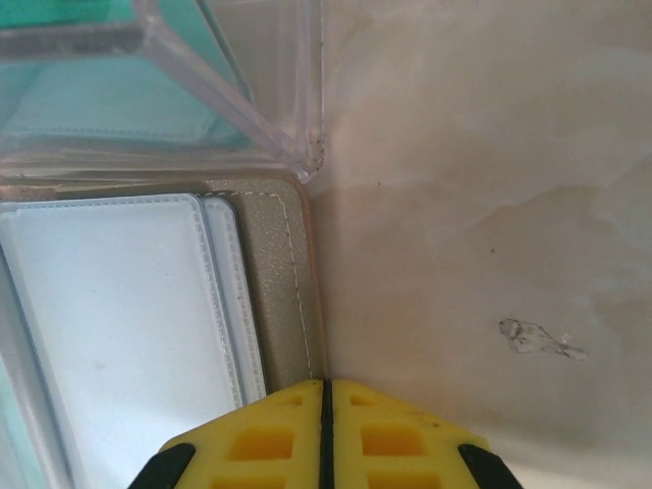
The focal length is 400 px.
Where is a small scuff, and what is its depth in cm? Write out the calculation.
Location: (540, 338)
Edges: (502, 333), (582, 349)
Size in pixels = √((582 − 502)² + (349 − 333)²) = 82 px
Physical size ≈ 1.5 cm
Distance from the camera = focal length × physical size / size in pixels = 400 × 1.5 / 82 = 7.3 cm
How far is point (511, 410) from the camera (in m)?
0.084
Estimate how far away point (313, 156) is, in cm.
7.8
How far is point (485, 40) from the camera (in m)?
0.066
